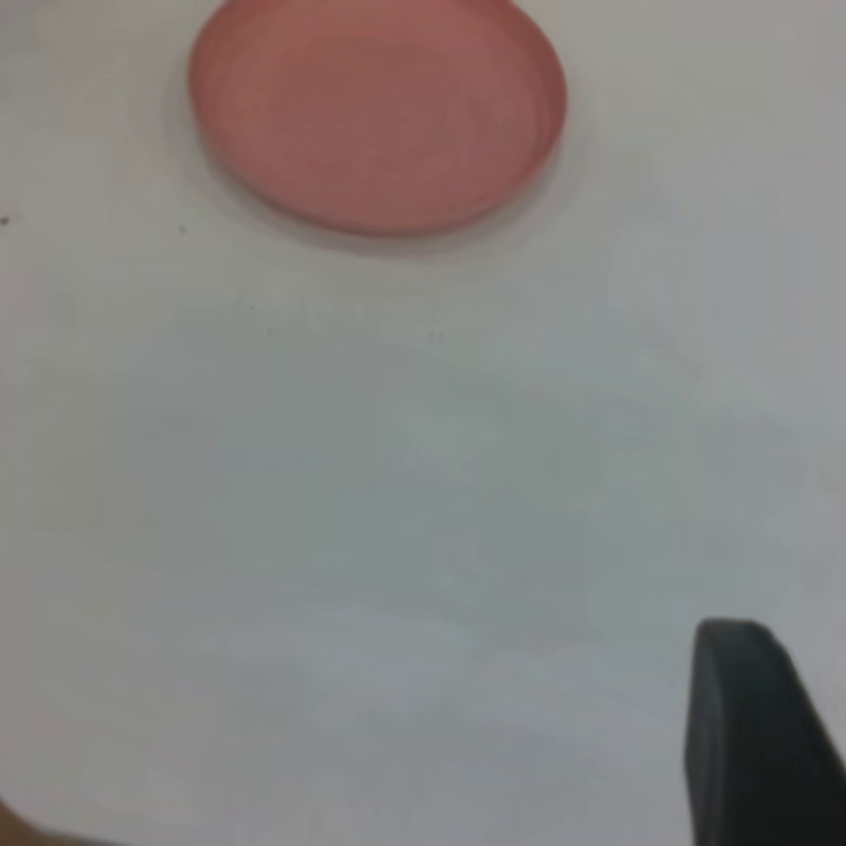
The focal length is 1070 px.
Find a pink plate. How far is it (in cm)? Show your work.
Position in the image: (374, 115)
Edge pixels: (198, 117), (564, 117)
Apparent size = 564 − 198 = 366 px
Physical size ≈ 19.7 cm
Distance = focal length × physical size ÷ apparent size = 1070 × 19.7 ÷ 366 = 57.6 cm
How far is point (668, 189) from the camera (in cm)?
57.8
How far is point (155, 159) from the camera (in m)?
0.56
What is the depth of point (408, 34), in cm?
61.9
